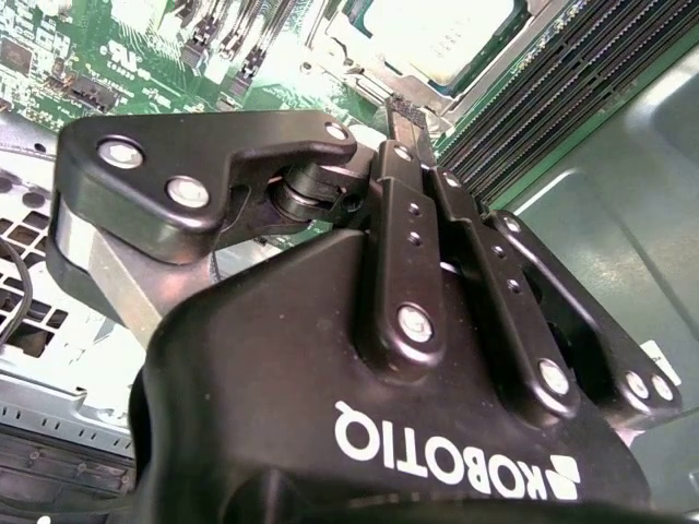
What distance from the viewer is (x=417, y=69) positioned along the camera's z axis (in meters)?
0.17

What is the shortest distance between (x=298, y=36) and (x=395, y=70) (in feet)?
0.13

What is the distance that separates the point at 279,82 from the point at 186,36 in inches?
1.55

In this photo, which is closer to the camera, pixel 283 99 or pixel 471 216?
pixel 471 216

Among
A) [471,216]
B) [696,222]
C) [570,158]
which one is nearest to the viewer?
[471,216]

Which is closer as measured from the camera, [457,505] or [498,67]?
[457,505]

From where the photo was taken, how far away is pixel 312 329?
6.2cm

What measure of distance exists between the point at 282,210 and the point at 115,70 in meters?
0.13

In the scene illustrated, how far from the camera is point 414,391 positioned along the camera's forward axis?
6.2 centimetres

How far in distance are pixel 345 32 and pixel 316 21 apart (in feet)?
0.04

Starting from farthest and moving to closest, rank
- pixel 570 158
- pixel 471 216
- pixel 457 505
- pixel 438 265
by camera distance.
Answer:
1. pixel 570 158
2. pixel 471 216
3. pixel 438 265
4. pixel 457 505

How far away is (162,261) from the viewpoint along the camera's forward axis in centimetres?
7.1

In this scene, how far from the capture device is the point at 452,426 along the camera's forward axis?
61mm

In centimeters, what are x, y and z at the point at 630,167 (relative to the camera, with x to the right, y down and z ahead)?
(11.2, -3.7, 17.0)

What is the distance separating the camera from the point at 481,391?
0.07 meters

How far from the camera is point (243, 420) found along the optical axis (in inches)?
1.91

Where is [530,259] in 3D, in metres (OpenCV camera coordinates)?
(0.043, 0.000, 0.103)

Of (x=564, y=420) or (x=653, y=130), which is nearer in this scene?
(x=564, y=420)

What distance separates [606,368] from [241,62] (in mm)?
167

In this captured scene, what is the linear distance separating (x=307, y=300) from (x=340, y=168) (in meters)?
0.05

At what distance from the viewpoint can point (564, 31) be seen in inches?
6.43

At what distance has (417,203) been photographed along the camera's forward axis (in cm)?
9.3

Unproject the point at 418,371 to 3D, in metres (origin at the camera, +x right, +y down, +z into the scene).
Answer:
(0.010, 0.016, 0.061)
